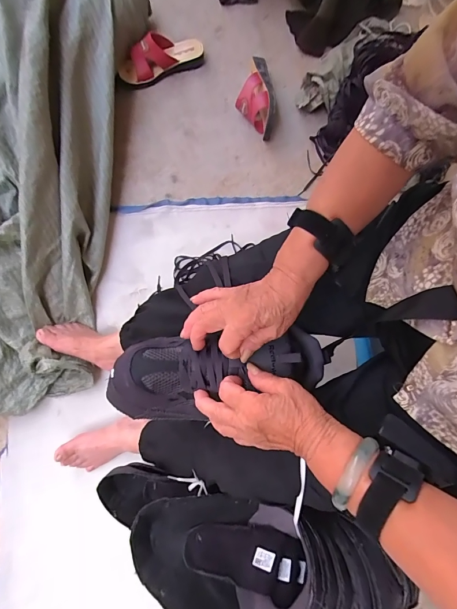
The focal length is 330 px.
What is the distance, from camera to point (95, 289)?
774 millimetres

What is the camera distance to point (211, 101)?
0.925 metres

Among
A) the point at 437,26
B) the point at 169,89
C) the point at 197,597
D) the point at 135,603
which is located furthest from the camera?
the point at 169,89

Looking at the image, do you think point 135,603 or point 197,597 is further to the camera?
point 135,603

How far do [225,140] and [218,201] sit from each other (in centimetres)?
19.2

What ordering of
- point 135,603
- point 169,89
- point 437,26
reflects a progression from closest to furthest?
1. point 437,26
2. point 135,603
3. point 169,89

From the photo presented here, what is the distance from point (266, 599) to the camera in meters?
0.426

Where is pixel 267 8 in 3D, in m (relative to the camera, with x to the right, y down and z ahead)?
(0.120, -0.898, 1.020)

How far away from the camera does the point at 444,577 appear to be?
20.5 cm

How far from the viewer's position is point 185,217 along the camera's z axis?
830mm

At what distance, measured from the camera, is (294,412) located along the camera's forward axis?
303mm

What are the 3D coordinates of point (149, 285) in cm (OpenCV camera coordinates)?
(-18.6, -4.3, 79.1)

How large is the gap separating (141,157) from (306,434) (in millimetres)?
820

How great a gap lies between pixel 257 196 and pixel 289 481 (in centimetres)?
67.8

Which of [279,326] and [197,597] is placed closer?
[279,326]

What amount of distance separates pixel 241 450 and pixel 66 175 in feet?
2.198

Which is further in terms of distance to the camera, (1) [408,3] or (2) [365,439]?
(1) [408,3]

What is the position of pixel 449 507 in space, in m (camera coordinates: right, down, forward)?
(0.163, 0.151, 0.235)

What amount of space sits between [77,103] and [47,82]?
8.0 cm

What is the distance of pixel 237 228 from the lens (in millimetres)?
814

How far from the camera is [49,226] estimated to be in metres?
0.712

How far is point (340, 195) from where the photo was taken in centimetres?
31.3

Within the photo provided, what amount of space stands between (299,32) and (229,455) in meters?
1.066
